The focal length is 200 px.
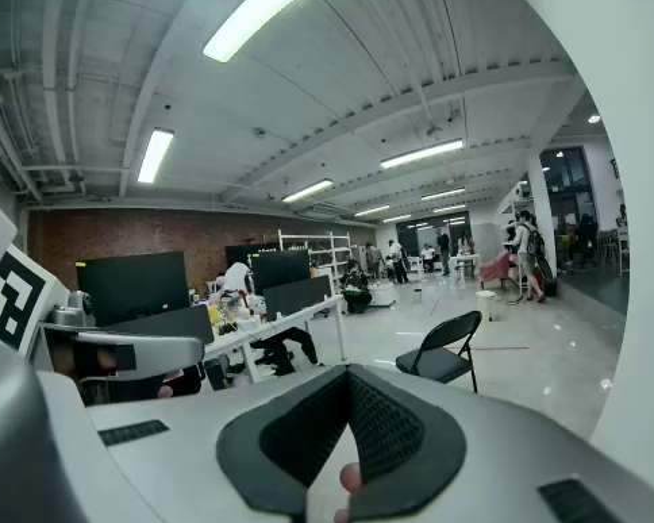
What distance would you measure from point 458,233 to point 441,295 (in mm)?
1958

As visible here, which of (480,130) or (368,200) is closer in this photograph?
(480,130)

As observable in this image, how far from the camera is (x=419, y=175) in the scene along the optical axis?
421.9cm

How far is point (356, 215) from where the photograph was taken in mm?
5579

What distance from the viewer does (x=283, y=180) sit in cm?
401.4

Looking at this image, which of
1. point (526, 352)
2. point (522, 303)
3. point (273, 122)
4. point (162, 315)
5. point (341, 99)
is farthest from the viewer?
point (522, 303)

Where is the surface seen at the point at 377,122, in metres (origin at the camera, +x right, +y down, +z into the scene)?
(0.550, -1.608, 2.048)

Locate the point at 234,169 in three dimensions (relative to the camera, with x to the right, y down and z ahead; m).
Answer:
(-1.600, -1.560, 3.235)

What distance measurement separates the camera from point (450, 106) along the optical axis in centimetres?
192.6

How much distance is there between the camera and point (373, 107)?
2009 mm

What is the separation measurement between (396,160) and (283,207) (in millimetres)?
3514

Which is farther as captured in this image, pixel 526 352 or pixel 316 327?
pixel 316 327

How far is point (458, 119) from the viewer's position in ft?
7.14

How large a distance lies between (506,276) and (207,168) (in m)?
6.05

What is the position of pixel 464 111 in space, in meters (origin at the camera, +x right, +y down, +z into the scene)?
(1.752, -2.009, 1.991)

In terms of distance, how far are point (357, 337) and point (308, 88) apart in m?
3.13

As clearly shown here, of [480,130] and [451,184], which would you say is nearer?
[480,130]

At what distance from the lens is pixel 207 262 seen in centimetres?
388.0

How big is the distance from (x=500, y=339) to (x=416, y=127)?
3008 millimetres

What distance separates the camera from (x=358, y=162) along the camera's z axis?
141.68 inches

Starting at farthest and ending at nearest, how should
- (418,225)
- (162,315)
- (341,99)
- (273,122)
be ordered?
(418,225)
(273,122)
(341,99)
(162,315)

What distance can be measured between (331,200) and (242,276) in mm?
3746

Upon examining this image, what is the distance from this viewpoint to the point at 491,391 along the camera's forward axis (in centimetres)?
112.0
